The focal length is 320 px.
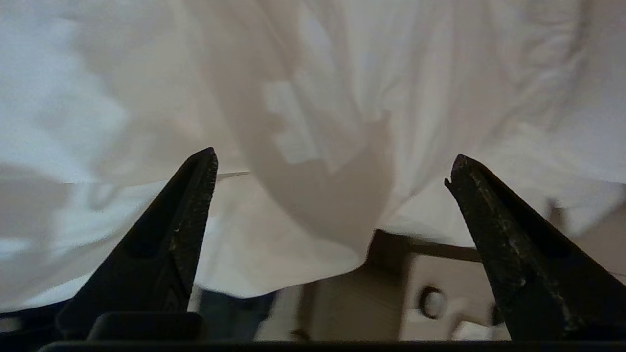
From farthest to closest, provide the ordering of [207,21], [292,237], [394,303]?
[394,303], [292,237], [207,21]

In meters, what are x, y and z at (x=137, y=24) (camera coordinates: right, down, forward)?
(-0.127, -0.110, 0.223)

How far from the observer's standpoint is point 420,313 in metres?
0.565

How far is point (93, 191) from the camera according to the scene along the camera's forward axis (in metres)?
0.243

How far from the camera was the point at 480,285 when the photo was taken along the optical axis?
0.668 m

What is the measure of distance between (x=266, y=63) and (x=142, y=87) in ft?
0.337

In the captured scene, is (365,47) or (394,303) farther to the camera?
(394,303)

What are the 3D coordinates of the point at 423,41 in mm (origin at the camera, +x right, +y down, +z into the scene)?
(128, -161, 370)

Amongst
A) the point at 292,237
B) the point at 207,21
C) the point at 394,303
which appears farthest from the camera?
the point at 394,303

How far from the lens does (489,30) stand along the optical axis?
433mm

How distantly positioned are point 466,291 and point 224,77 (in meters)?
0.627

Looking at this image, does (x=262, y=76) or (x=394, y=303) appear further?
(x=394, y=303)

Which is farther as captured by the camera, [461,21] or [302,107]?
[461,21]

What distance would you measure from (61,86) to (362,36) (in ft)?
0.858

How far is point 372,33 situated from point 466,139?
0.214 m

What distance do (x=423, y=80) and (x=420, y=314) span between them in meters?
0.413

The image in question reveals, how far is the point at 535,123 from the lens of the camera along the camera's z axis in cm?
48.2

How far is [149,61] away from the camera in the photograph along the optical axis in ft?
0.758

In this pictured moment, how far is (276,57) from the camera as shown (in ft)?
0.923

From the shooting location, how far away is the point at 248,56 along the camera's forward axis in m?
0.269

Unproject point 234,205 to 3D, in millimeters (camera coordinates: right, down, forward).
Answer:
(-74, 26, 291)

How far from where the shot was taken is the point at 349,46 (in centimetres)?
31.8

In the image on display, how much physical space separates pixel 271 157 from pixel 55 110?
161 millimetres
